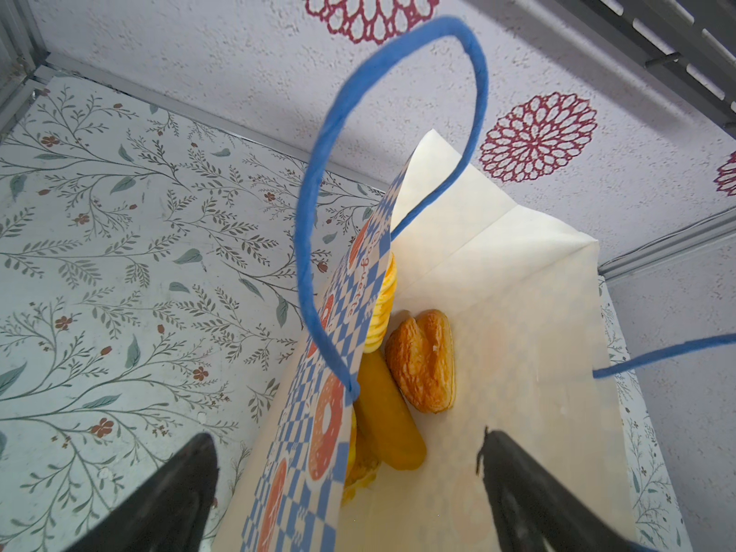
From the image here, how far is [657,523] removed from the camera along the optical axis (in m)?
0.550

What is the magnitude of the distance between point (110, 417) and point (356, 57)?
0.488m

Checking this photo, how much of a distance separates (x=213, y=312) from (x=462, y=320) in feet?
0.947

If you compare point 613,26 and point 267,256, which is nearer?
point 613,26

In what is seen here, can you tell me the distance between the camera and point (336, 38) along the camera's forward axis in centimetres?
40.1

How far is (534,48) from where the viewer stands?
0.410 meters

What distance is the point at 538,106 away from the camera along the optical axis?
1.565 feet

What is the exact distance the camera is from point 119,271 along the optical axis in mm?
335

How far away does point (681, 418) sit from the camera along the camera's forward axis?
66.3cm

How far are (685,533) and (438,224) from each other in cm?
75.0

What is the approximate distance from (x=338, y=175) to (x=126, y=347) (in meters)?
0.382

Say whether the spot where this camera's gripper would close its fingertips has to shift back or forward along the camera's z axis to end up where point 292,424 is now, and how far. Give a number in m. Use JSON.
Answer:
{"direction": "forward", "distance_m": 0.102}

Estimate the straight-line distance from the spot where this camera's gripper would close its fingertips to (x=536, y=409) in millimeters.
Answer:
180

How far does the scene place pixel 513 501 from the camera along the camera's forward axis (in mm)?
78

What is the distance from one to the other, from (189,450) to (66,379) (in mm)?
321

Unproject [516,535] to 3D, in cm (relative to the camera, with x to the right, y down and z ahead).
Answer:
(3.7, 6.0, 7.8)

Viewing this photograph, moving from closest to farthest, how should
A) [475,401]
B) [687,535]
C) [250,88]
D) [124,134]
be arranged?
[475,401] < [124,134] < [250,88] < [687,535]

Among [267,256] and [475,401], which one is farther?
[267,256]

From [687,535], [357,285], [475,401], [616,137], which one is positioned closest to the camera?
[357,285]

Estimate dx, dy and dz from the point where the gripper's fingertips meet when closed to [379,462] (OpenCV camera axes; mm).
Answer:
(17, 145, 253)

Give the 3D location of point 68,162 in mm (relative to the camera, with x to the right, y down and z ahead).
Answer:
(-360, -128, 353)

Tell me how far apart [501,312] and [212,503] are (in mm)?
272

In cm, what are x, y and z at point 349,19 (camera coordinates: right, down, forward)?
(-2.3, -30.0, 38.3)

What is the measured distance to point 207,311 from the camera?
1.180ft

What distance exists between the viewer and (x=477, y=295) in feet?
1.056

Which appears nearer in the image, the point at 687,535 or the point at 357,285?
the point at 357,285

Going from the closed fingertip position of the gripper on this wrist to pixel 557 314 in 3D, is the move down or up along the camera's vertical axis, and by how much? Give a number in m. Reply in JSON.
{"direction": "up", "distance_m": 0.023}
